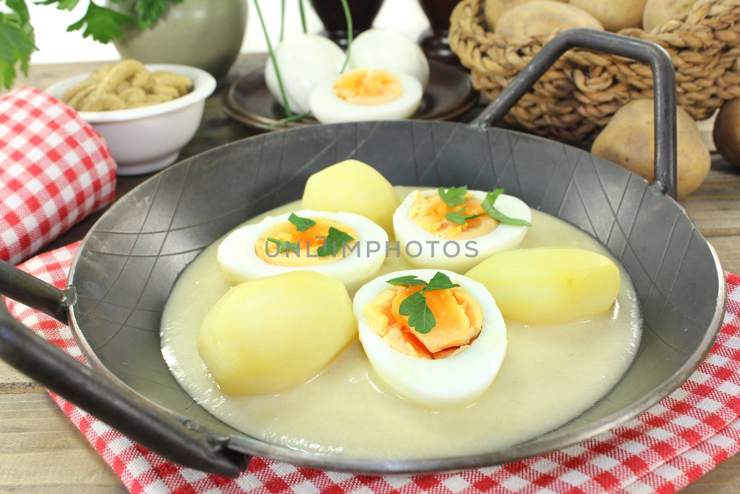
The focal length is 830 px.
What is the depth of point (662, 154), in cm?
26.8
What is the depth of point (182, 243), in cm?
29.1
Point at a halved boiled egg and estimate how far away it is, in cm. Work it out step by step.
Pixel: (305, 247)
Opposite edges: (218, 251), (385, 244)
Size in pixels = √((385 − 218)² + (251 − 244)²) = 167 px
Actual size ≈ 5.5 cm
Distance = focal length × actual size ÷ size in pixels = 830 × 5.5 ÷ 167 = 27.3 cm
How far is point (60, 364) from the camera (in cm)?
17.6
